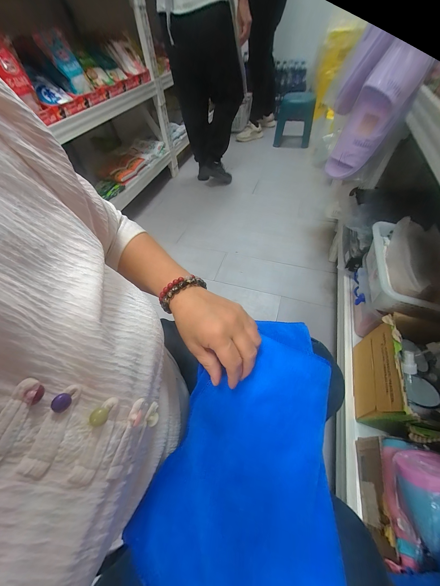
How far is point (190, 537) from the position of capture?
21.0 centimetres

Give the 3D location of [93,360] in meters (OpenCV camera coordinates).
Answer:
(-0.098, 0.053, 0.164)

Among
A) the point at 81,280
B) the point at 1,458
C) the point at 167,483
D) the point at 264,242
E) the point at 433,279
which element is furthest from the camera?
the point at 264,242

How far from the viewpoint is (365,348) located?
1.762 ft

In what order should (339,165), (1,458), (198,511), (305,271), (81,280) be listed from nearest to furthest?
1. (1,458)
2. (81,280)
3. (198,511)
4. (339,165)
5. (305,271)

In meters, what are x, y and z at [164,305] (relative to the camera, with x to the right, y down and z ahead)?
(-0.074, 0.016, 0.281)

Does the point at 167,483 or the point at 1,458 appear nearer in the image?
the point at 1,458

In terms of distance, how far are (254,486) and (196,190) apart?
1.71m

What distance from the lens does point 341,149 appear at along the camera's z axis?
627mm

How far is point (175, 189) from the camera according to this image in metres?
1.70

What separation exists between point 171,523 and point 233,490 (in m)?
0.07

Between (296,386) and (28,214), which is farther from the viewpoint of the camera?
(296,386)

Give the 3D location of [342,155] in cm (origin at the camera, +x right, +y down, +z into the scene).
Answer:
(36.6, -41.0, 62.8)

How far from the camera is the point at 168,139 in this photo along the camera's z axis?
4.688 ft

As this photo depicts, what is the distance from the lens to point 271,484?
0.23 meters

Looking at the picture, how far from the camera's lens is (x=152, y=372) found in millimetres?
210

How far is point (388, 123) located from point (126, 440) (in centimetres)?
86.5

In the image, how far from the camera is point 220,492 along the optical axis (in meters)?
0.23

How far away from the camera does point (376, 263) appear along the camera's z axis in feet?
1.68

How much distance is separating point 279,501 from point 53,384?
0.807 ft

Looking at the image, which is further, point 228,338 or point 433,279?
point 433,279

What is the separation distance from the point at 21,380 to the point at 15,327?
3.7 cm

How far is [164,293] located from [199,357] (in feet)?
0.31
